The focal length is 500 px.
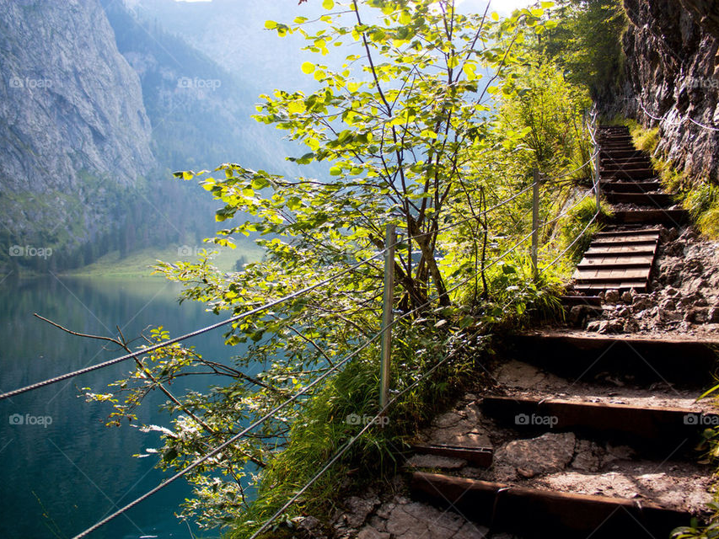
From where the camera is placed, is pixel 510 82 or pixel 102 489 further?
pixel 102 489

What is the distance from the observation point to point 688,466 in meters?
2.40

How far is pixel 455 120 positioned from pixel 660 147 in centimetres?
698

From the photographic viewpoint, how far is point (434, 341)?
3.11 m

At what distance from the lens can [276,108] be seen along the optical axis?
3127 millimetres

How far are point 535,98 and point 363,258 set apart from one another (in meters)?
6.33

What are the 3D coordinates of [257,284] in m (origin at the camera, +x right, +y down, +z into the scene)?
(-0.84, 0.12, 4.06)

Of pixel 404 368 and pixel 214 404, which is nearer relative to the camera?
pixel 404 368

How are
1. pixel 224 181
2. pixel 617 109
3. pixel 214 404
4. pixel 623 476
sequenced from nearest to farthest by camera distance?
pixel 623 476
pixel 224 181
pixel 214 404
pixel 617 109

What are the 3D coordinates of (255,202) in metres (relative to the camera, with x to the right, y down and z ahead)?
(-0.64, -0.41, 3.04)

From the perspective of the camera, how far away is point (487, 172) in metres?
3.91

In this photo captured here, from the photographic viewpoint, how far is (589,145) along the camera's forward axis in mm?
9298

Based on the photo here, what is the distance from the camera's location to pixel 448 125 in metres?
3.31

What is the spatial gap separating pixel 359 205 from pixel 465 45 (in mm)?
1221

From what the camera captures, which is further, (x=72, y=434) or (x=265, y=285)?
(x=72, y=434)

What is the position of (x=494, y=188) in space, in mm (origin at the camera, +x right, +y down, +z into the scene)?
(1304, -787, 4831)

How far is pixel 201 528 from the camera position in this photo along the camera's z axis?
4.39 meters

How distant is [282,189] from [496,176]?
1919 millimetres

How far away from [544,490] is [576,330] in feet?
6.41

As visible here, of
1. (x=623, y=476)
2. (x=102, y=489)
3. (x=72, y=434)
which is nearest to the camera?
(x=623, y=476)

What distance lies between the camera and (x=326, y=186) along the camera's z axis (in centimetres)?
333

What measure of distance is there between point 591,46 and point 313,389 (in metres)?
17.2

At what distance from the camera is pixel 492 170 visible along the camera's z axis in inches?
164
